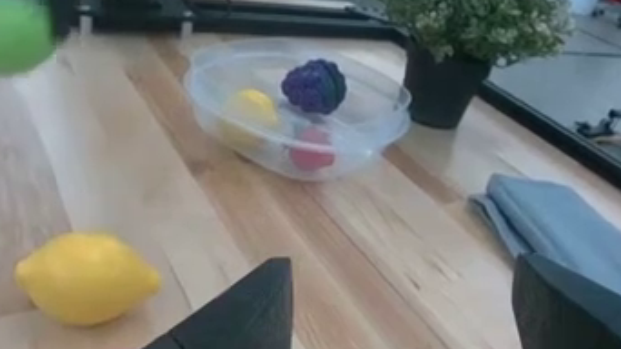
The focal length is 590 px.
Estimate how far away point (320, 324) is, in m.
0.32
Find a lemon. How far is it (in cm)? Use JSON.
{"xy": [86, 279], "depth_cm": 26.3}
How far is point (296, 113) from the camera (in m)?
0.53
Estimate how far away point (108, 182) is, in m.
0.39
